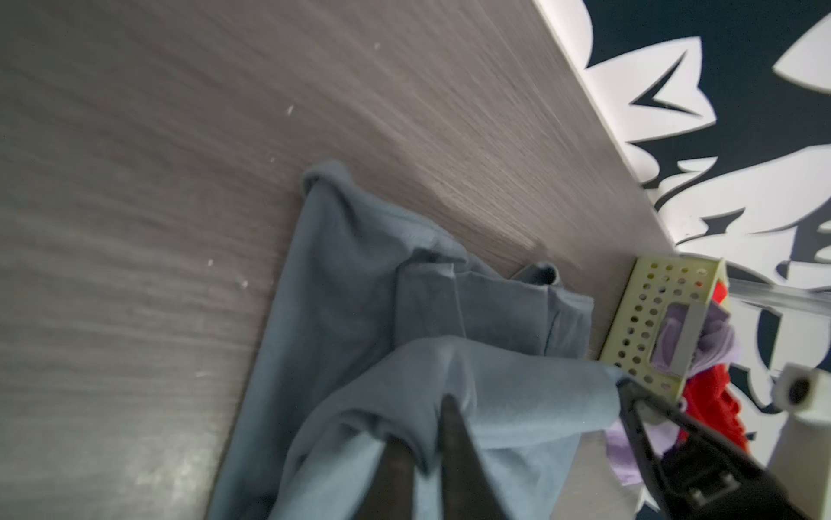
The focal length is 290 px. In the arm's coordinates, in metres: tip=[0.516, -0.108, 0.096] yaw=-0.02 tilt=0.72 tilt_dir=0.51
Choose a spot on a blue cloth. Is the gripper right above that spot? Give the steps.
Blue cloth: pixel (394, 273)
Spot straight below the gripper: (339, 341)
Gap right in the picture ≈ 0.029 m
Gap up in the picture ≈ 0.031 m
Picture right, in the arm's axes = (cos(yaw), sin(yaw)) = (cos(-0.02), sin(-0.02)) = (1.000, -0.020)
Picture up, in the arm's axes = (-sin(yaw), cos(yaw)) = (0.020, 1.000)
Move = gap right * picture right + gap up * picture up = 0.029 * (1.000, -0.020) + 0.031 * (0.020, 1.000) = (0.030, 0.030) m
New position = tip + move = (0.516, -0.108) + (0.030, 0.030) = (0.546, -0.078) m
Length of the move = sqrt(0.030^2 + 0.030^2) = 0.042 m
Lined up (within 0.02 m)? 0.042 >= 0.02, so no
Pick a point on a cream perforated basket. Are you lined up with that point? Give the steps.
Cream perforated basket: pixel (665, 280)
Spot straight below the gripper: (339, 341)
Gap right in the picture ≈ 0.410 m
Gap up in the picture ≈ -0.021 m (measured in the arm's xy plane; from this camera angle, the point appears above the landing spot)
Picture right, in the arm's axes = (cos(yaw), sin(yaw)) = (cos(-0.02), sin(-0.02)) = (1.000, -0.020)
Picture up, in the arm's axes = (-sin(yaw), cos(yaw)) = (0.020, 1.000)
Move = gap right * picture right + gap up * picture up = 0.410 * (1.000, -0.020) + (-0.021) * (0.020, 1.000) = (0.410, -0.029) m
New position = tip + move = (0.516, -0.108) + (0.410, -0.029) = (0.926, -0.137) m
Length of the move = sqrt(0.410^2 + (-0.029)^2) = 0.411 m
Lined up (within 0.02 m)? 0.411 >= 0.02, so no
